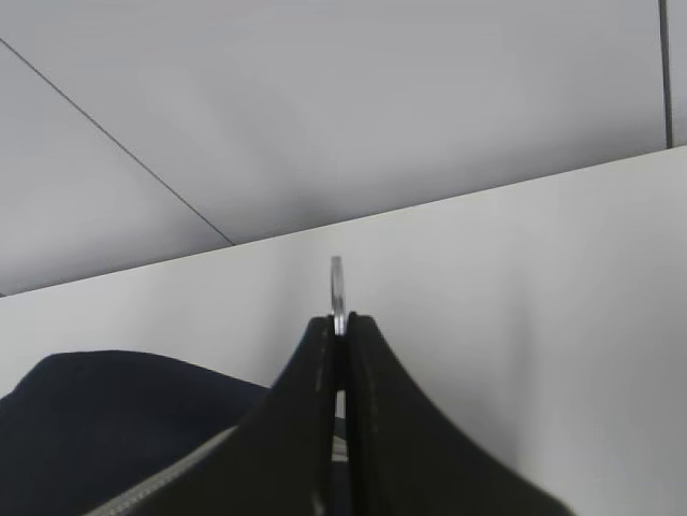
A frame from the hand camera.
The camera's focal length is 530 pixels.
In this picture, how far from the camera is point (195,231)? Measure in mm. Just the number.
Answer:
596
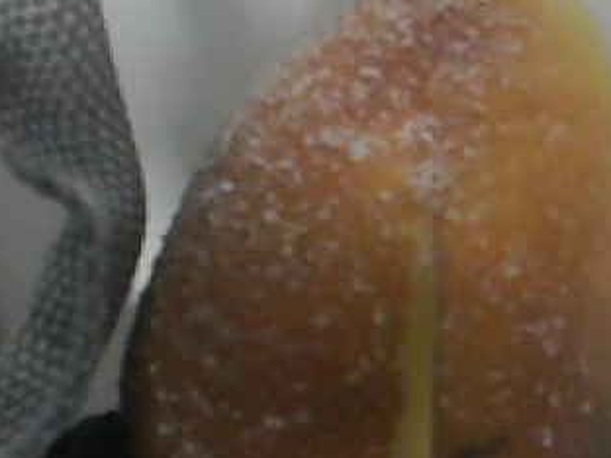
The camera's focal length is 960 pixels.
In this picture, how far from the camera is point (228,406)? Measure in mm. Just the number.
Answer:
101
